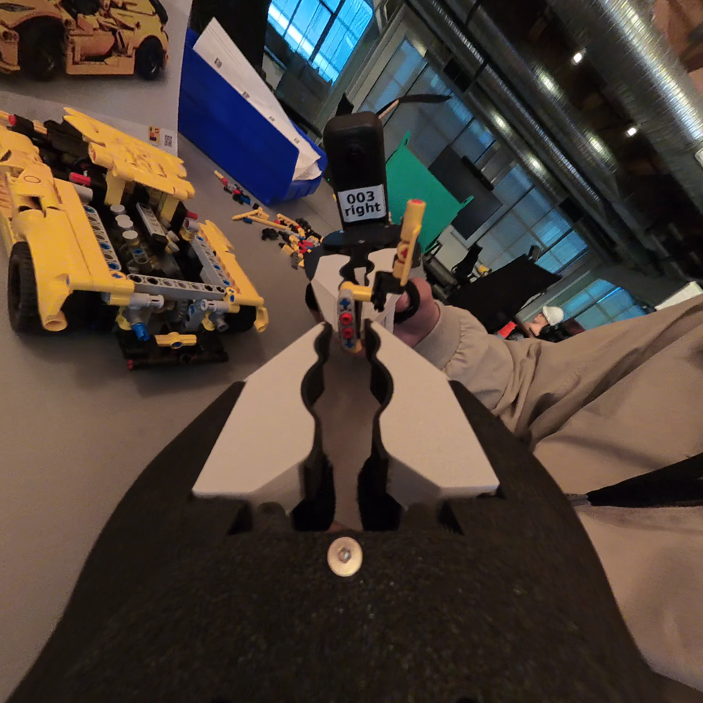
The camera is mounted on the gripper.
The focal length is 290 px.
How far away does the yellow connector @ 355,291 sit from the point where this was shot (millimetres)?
about 142 millimetres
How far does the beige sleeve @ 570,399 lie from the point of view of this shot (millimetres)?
about 349 millimetres
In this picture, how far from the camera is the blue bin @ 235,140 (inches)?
about 17.3 inches
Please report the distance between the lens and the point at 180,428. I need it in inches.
about 6.7 inches
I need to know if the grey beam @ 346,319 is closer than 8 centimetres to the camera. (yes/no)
no
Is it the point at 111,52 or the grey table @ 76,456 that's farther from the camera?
the point at 111,52
